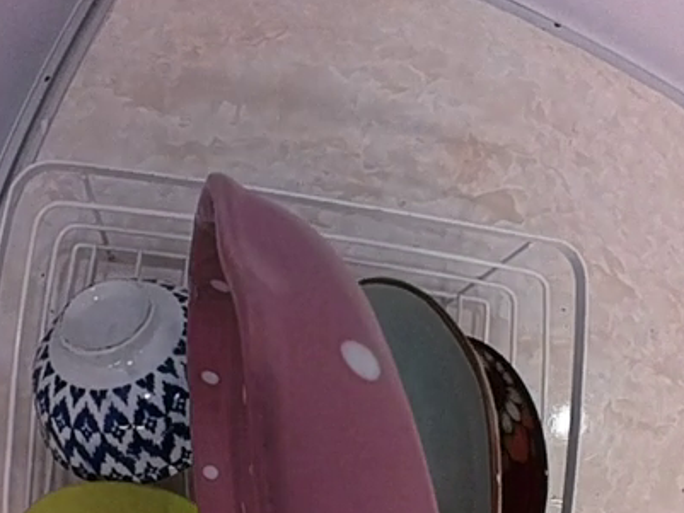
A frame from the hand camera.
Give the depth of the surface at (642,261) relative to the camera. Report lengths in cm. About 47.3 cm
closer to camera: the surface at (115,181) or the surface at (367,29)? The surface at (115,181)
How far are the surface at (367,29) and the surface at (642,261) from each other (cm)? About 30.0 cm
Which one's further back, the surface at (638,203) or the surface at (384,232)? The surface at (638,203)
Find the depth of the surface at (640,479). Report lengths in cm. About 42.4 cm
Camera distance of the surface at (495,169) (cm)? About 45.6 cm
